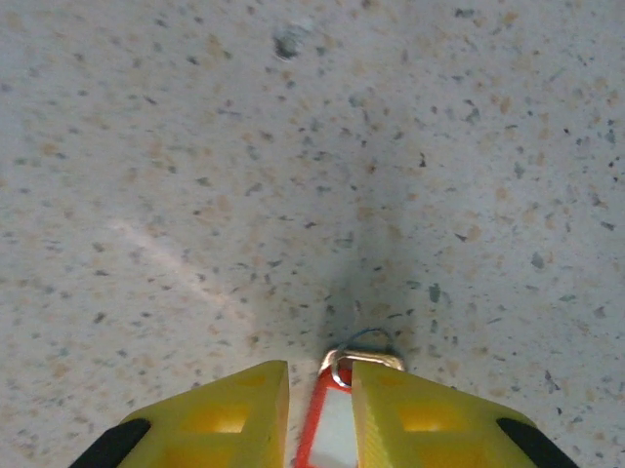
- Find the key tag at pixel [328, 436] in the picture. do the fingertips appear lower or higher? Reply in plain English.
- In the picture, the fingertips appear higher than the key tag at pixel [328, 436].
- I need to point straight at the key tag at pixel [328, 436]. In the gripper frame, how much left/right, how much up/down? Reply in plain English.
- The alignment correction needed for the key tag at pixel [328, 436] in the tool frame is 3 millimeters to the right and 31 millimeters down.
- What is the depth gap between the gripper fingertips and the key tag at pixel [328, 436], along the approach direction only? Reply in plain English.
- The fingertips would come level with the key tag at pixel [328, 436] after a forward move of 7 millimeters.
